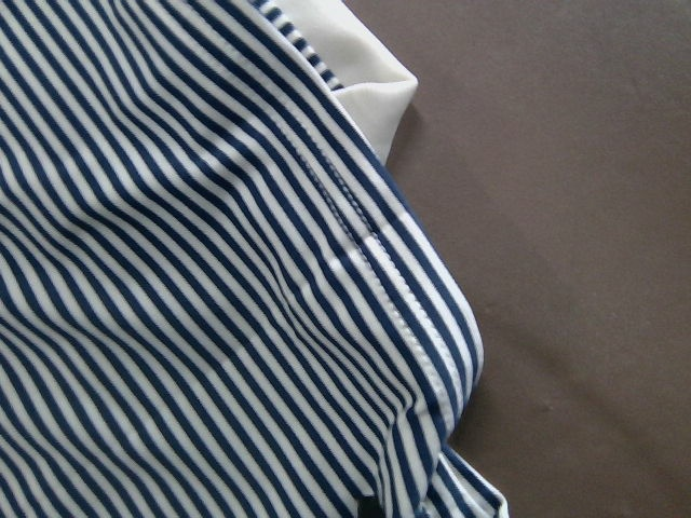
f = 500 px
**What is the distance between the camera and point 292,165? Tell me briefly.**
About 156 mm from the camera.

**Can you tell how far point 543,362 is from the camera? Tell me briefly.**
About 161 mm.

**Tell me if point 431,106 is nearer to the camera than 100 mm. (Y/N)**
N

**Guess how far point 16,40 is from the lens. Answer in a sentence.**
It's 171 mm away.

